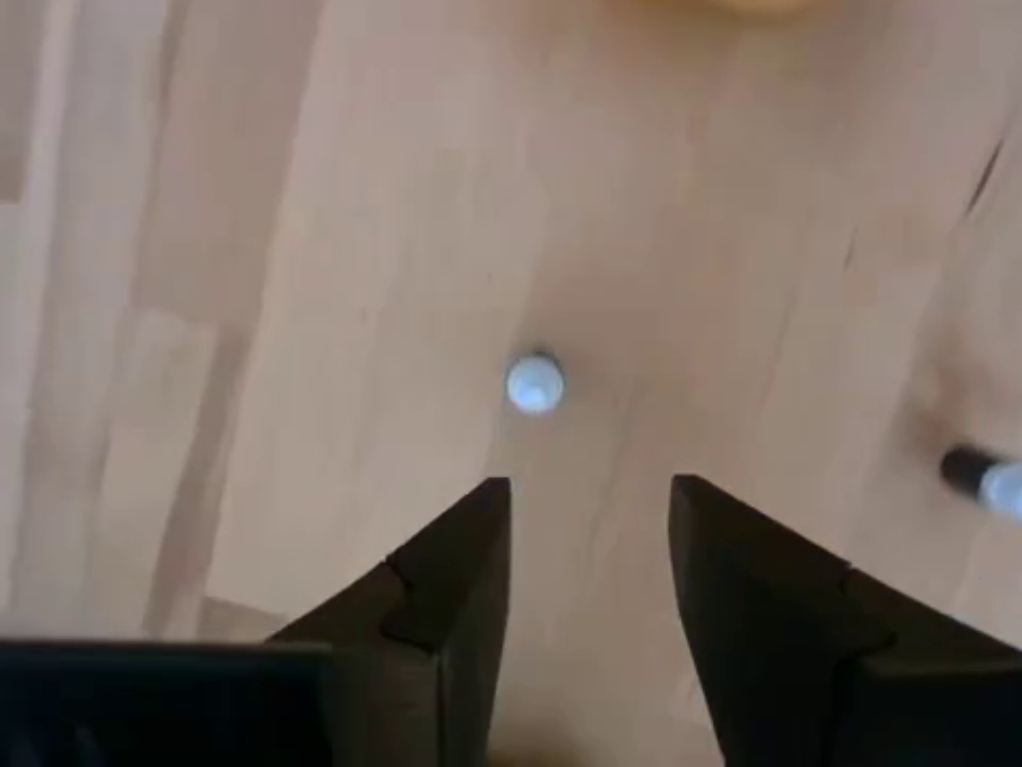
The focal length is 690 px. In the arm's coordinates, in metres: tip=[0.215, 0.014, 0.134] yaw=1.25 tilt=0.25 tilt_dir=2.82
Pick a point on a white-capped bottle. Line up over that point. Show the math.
White-capped bottle: pixel (535, 384)
Where the gripper would land: (539, 409)
Offset right in the image ≈ -0.001 m
Offset up in the image ≈ 0.009 m
Image right, in the arm's axes = (cos(yaw), sin(yaw)) = (cos(1.25), sin(1.25)) = (0.315, 0.949)
Image up, in the arm's axes = (-sin(yaw), cos(yaw)) = (-0.949, 0.315)
Move = offset right * image right + offset up * image up = -0.001 * (0.315, 0.949) + 0.009 * (-0.949, 0.315) = (-0.009, 0.002) m
Goal = tip + move = (0.215, 0.014) + (-0.009, 0.002) = (0.206, 0.016) m
Distance to move = sqrt((-0.009)^2 + 0.002^2) = 0.009 m
Lined up before moving (within 0.02 m)? 0.009 < 0.02, so yes
